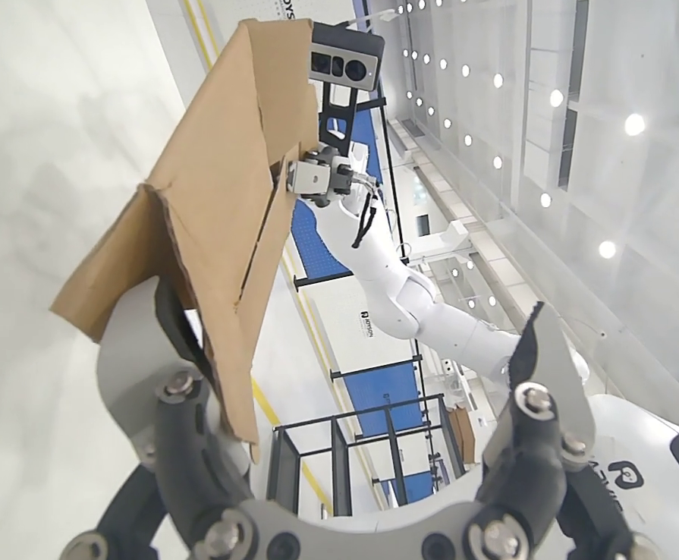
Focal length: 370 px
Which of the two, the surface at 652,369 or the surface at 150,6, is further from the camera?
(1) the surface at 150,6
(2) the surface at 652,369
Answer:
2
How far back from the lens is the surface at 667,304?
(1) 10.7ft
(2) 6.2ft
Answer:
1
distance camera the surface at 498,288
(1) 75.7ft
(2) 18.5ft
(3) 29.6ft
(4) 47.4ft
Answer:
2
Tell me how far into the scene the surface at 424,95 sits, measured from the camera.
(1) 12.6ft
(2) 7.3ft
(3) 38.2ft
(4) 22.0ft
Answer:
4
